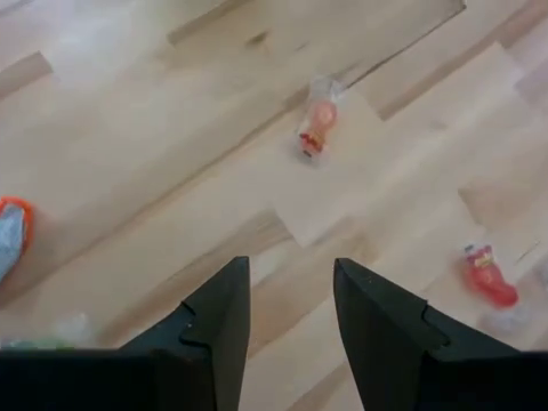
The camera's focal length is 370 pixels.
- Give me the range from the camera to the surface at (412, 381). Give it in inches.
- Roughly 2.5 inches from the viewpoint.
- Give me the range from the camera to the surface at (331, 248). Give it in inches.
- Roughly 11.9 inches from the viewpoint.
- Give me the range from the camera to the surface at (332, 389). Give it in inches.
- Roughly 10.9 inches from the viewpoint.
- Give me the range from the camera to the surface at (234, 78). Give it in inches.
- Roughly 12.6 inches from the viewpoint.
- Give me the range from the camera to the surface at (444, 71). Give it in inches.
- Roughly 13.9 inches from the viewpoint.
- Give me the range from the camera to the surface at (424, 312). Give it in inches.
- Roughly 2.9 inches from the viewpoint.
